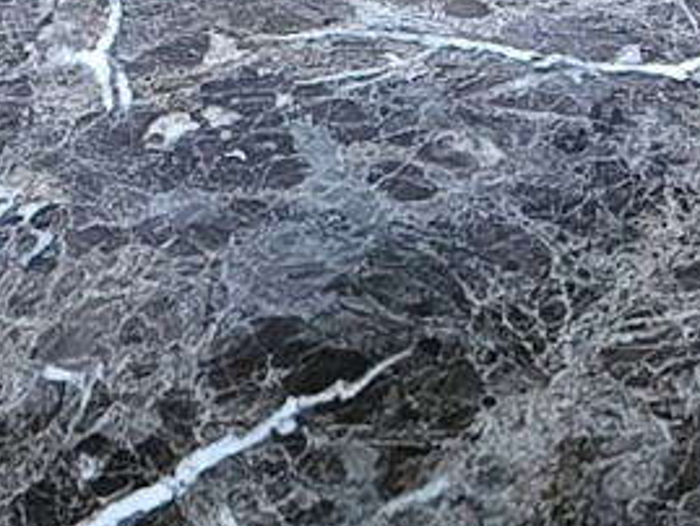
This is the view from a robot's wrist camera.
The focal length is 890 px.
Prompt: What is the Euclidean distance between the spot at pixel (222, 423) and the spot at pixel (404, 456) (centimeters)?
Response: 4.4 cm

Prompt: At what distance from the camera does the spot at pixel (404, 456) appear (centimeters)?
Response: 20.8 cm

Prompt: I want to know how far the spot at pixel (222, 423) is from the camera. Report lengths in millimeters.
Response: 210 mm

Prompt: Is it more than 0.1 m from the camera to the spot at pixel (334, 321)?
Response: yes

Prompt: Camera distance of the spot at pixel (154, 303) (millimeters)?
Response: 228 mm

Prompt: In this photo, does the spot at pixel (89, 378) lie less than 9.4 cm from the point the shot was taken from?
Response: no

